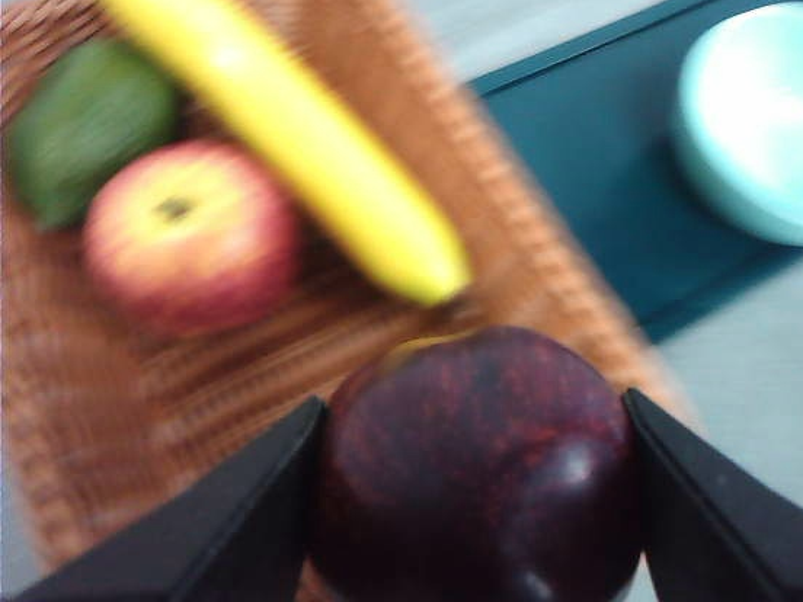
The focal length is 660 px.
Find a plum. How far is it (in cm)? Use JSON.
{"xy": [480, 479], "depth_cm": 8.9}
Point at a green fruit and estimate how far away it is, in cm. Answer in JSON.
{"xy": [86, 122], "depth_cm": 25.2}
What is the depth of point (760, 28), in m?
0.333
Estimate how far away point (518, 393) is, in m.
0.098
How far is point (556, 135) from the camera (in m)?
0.345
